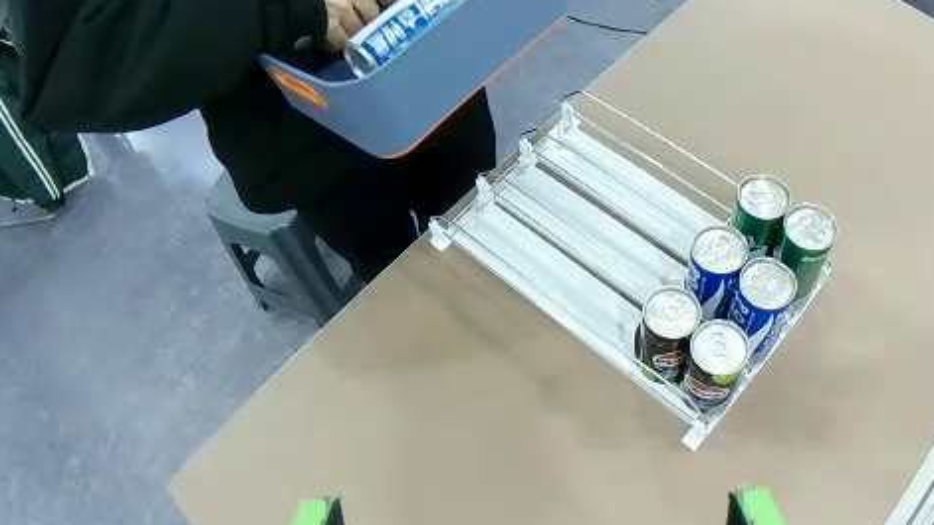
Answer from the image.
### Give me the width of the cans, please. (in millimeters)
My estimate is 49 millimetres.

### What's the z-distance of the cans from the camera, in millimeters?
About 597 millimetres.

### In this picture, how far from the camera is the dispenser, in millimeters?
It's 816 millimetres away.

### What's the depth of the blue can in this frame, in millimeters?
Roughly 578 millimetres.

